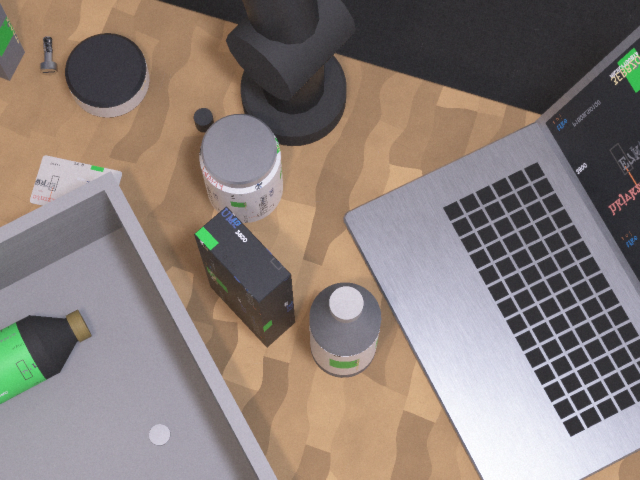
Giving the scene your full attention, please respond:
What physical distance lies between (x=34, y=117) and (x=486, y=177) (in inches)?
18.89

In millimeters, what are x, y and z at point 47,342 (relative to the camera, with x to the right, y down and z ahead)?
(-260, 98, 1253)

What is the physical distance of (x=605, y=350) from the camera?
1.301 metres

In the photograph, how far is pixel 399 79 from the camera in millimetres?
1400

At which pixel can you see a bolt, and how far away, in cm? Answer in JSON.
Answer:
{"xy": [48, 58], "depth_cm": 139.2}

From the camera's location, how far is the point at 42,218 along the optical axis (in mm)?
1229

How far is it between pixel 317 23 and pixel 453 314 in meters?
0.323

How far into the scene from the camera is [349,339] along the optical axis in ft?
3.867

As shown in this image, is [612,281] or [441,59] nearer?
[612,281]

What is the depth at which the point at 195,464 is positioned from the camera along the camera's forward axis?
127.8 centimetres

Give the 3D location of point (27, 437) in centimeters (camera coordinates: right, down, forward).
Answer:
(-28.7, 19.4, 128.6)

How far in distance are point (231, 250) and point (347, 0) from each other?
1042mm

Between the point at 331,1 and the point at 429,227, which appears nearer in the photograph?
the point at 331,1

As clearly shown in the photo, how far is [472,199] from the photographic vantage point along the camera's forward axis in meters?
1.347

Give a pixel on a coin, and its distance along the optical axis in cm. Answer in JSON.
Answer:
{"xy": [159, 434], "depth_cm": 128.4}

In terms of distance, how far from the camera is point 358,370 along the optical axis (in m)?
1.287

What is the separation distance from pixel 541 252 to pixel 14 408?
21.63 inches

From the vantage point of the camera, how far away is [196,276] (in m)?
1.336

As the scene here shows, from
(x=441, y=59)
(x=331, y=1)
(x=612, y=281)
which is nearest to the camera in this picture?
(x=331, y=1)
